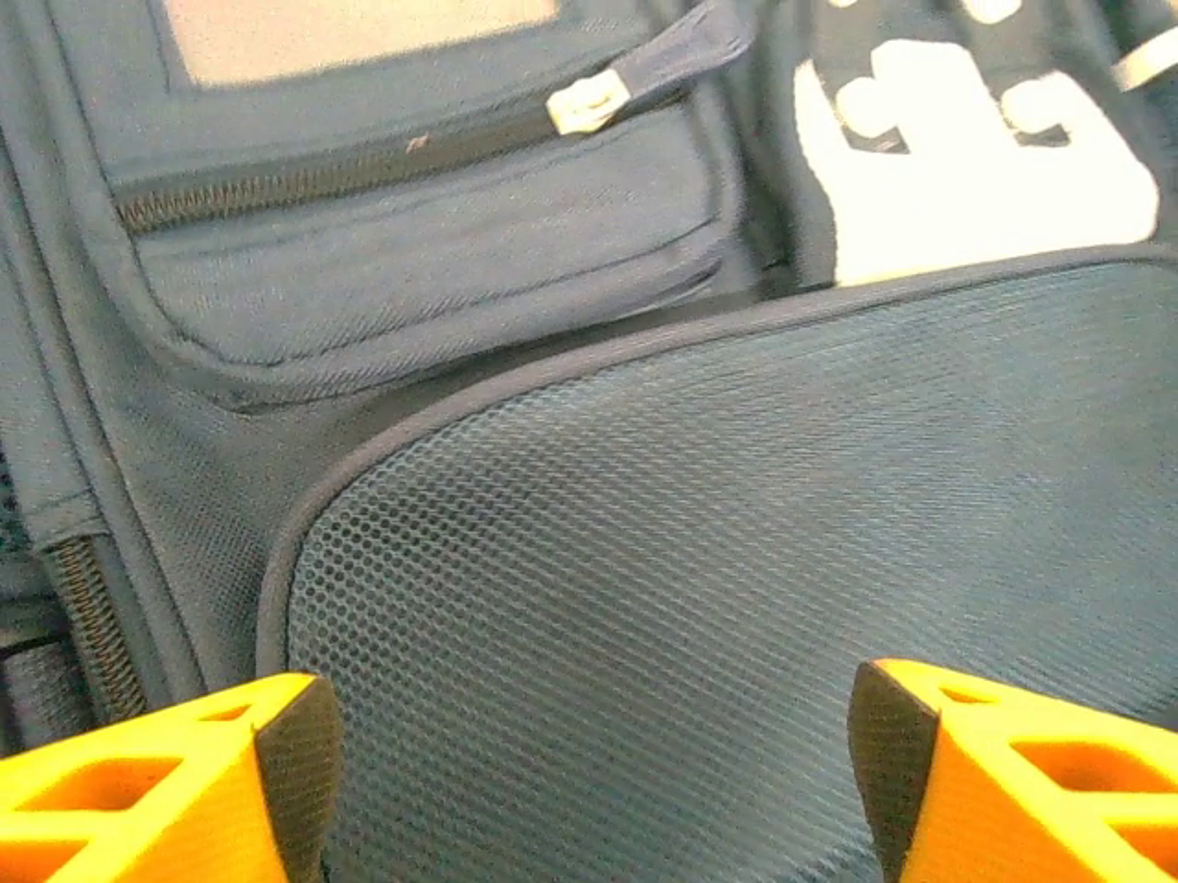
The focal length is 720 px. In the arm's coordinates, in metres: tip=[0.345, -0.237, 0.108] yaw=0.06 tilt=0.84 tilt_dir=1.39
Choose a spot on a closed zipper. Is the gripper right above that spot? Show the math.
Closed zipper: at (332, 175)
Where the gripper would land: (552, 698)
Gap right in the picture ≈ -0.045 m
Gap up in the picture ≈ 0.092 m
Picture right, in the arm's axes = (cos(yaw), sin(yaw)) = (cos(0.06), sin(0.06)) = (0.998, 0.060)
Picture up, in the arm's axes = (-sin(yaw), cos(yaw)) = (-0.060, 0.998)
Move = gap right × picture right + gap up × picture up = -0.045 × (0.998, 0.060) + 0.092 × (-0.060, 0.998) = (-0.050, 0.089) m
Goal = tip + move = (0.345, -0.237) + (-0.050, 0.089) = (0.295, -0.148) m
Distance to move = √((-0.050)² + 0.089²) = 0.102 m
Lined up (within 0.02 m)? 0.102 ≥ 0.02, so no
